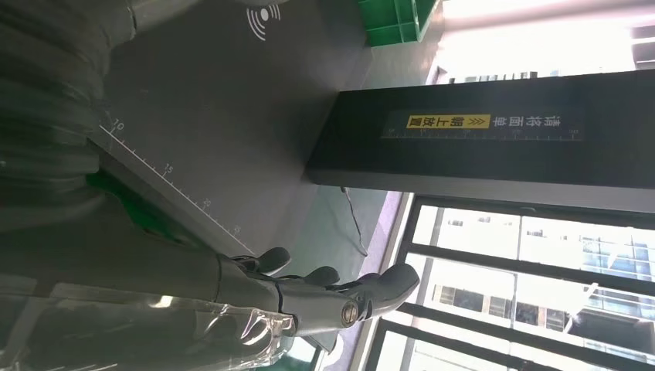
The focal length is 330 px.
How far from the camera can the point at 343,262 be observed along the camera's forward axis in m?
0.508
